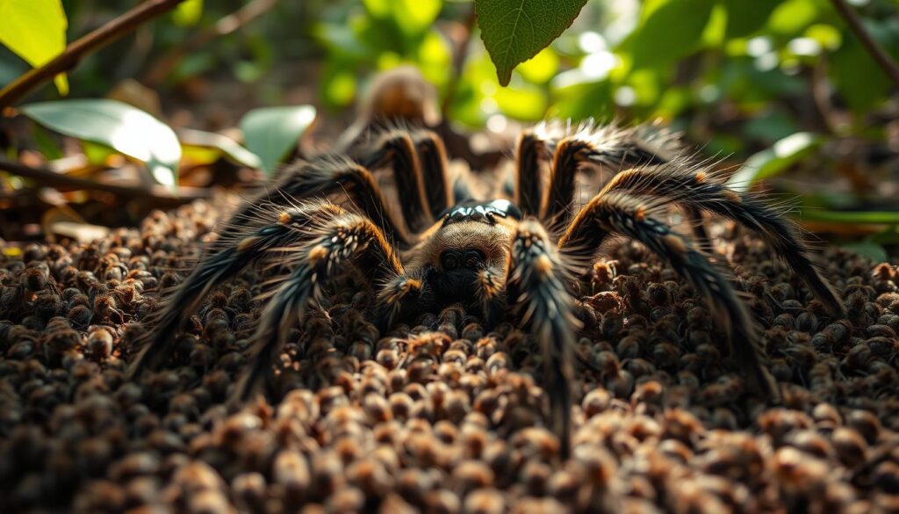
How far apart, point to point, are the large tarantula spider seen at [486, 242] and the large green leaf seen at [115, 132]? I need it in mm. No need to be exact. Close to 102 mm.
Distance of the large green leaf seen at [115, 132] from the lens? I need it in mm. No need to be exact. Close to 245 mm.
